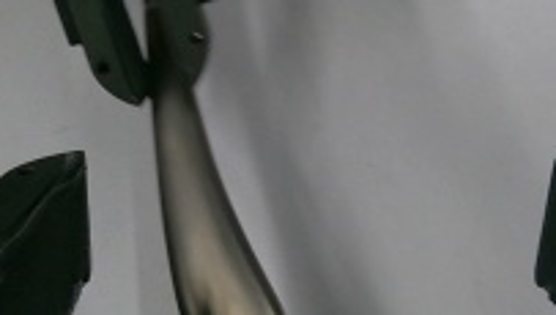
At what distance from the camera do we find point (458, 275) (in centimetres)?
17.0

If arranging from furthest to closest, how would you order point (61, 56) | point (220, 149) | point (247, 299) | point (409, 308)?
point (61, 56) > point (220, 149) > point (409, 308) > point (247, 299)

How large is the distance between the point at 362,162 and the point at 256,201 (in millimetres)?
35

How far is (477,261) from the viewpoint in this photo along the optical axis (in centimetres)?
17.1

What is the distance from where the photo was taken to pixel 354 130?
0.193 meters

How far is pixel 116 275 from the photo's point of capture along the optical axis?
0.181 metres

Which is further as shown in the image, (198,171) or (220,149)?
(220,149)

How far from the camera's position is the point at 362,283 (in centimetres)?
17.2

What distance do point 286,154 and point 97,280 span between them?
70 millimetres

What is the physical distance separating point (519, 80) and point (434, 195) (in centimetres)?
4.9

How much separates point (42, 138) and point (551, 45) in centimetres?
17.5

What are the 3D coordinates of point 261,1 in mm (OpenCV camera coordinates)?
(-6, -58, 219)

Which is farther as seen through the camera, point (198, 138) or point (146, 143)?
point (146, 143)

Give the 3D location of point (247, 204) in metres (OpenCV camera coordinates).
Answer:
(-0.010, 0.014, 0.186)

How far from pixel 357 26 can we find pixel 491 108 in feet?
0.176

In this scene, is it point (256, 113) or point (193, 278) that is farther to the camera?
point (256, 113)

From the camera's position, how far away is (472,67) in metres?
0.197

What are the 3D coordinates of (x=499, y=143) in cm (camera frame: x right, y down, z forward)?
(6.8, -0.4, 18.5)

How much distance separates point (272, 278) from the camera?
175mm

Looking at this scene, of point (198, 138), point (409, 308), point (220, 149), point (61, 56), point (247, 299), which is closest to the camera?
point (247, 299)

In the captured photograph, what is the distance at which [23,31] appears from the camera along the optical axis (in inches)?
8.91

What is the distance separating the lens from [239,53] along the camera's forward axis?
0.691ft
